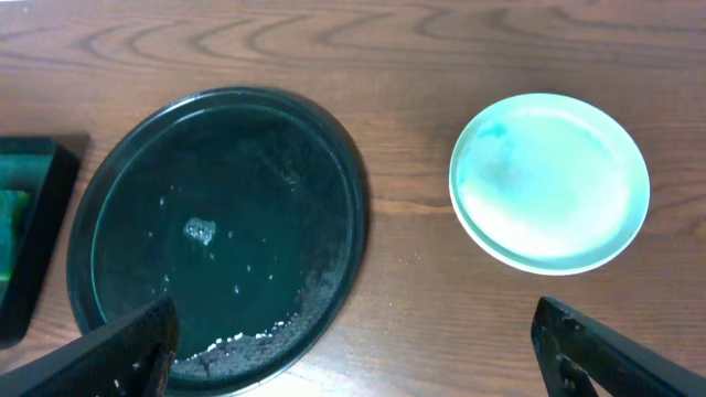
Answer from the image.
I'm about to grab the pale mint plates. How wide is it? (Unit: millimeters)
185 millimeters.
